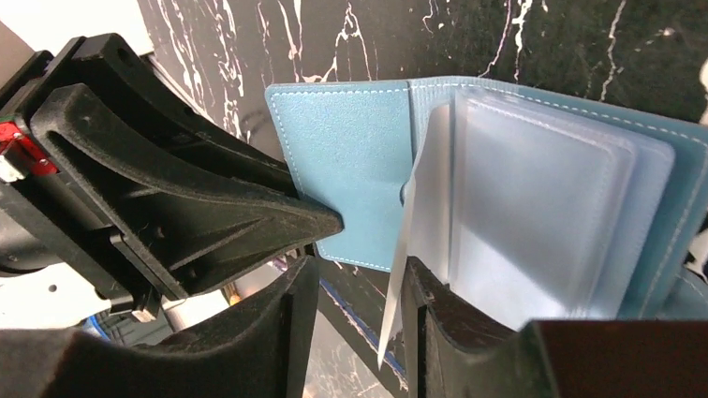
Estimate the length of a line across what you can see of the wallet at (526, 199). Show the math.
Real span ≈ 14.9 cm
Opposite edges: (289, 166), (699, 224)
Span in the image = √((699 - 289)² + (224 - 166)²) = 414 px
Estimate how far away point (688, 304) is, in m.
0.117
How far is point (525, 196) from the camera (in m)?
0.137
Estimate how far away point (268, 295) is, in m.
0.101
